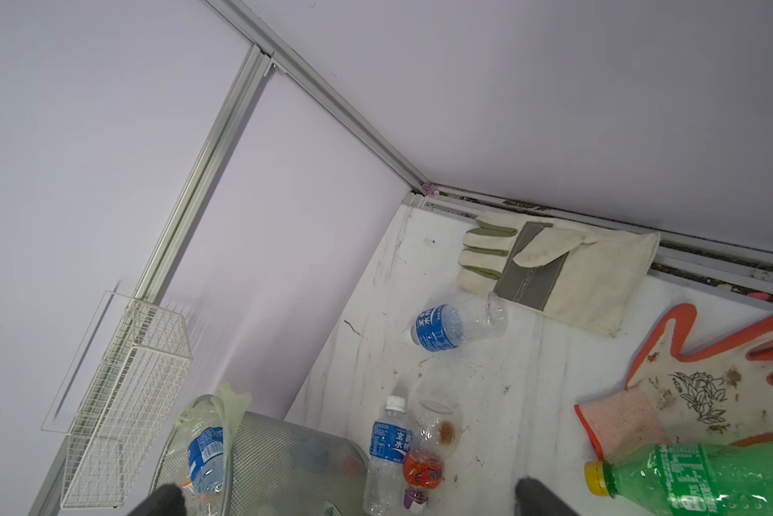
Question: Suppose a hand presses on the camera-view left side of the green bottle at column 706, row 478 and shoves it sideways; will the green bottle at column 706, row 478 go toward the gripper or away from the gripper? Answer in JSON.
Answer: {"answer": "away from the gripper"}

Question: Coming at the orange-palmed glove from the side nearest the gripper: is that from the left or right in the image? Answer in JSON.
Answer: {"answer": "left"}

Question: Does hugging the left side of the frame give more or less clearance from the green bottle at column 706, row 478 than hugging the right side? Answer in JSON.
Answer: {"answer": "more"}

